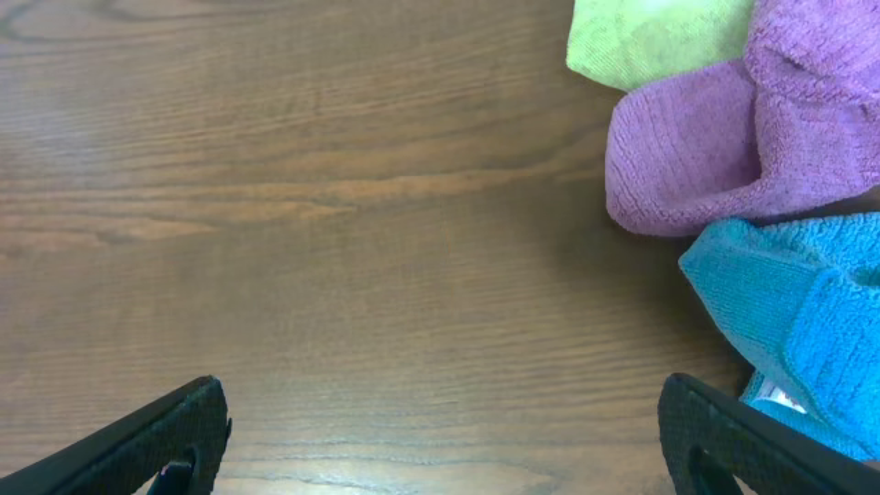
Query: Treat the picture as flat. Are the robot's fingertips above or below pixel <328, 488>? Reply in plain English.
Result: The robot's fingertips appear above pixel <328, 488> in the picture.
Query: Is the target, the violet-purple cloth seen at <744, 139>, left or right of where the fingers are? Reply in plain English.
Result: Easy: right.
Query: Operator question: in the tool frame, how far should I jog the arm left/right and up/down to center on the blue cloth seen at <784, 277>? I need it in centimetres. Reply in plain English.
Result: Go 15.4 centimeters right and 2.3 centimeters down.
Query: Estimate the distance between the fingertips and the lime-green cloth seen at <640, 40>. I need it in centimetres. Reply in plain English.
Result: Estimated at 29.0 centimeters.
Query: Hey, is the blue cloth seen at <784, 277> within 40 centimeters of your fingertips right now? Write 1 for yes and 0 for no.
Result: 1
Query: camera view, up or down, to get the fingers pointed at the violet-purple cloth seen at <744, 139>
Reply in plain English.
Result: Needs to go up.
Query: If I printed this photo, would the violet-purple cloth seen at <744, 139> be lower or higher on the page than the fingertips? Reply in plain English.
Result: The violet-purple cloth seen at <744, 139> is higher in the photo.
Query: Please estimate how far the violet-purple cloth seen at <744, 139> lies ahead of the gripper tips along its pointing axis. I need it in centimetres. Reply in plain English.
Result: Close to 19.6 centimeters.
